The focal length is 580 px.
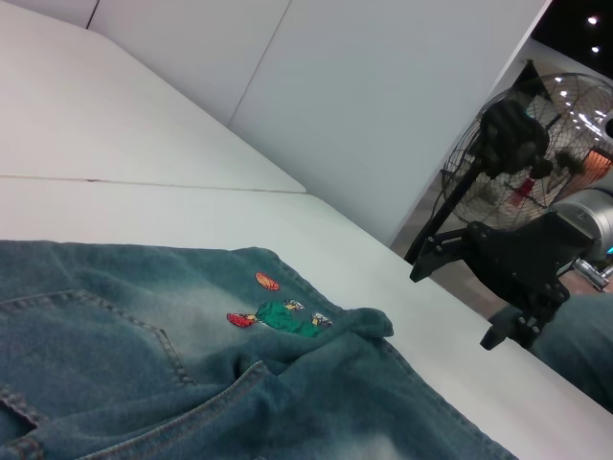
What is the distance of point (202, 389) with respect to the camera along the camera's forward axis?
36.7 cm

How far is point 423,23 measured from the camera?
935 millimetres

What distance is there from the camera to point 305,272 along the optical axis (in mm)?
664

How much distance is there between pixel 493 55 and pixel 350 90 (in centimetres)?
23.2

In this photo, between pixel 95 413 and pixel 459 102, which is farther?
pixel 459 102

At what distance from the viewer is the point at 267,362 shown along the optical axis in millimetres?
441

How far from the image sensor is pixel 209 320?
1.531 feet

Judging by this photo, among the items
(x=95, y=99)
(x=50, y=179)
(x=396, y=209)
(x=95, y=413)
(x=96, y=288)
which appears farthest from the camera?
(x=396, y=209)

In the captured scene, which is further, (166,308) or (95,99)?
(95,99)

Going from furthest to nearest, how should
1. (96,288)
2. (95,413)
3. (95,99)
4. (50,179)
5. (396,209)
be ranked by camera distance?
1. (396,209)
2. (95,99)
3. (50,179)
4. (96,288)
5. (95,413)

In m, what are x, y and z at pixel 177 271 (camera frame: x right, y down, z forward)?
(-0.106, 0.034, 0.507)

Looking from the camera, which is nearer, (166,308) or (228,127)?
(166,308)

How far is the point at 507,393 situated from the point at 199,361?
420 millimetres

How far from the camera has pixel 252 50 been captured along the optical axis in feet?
3.453

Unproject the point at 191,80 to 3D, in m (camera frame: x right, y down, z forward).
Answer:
(-0.206, -0.285, 1.105)

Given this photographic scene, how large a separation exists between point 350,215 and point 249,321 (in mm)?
542

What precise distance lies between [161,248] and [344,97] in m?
0.569

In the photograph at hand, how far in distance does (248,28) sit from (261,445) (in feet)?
2.781

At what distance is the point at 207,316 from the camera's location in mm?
471

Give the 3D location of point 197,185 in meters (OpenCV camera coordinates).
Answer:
(-0.127, -0.057, 0.720)

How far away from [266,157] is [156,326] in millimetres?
669

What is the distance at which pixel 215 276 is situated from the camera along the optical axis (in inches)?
21.05

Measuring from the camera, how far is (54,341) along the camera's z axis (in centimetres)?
35.7
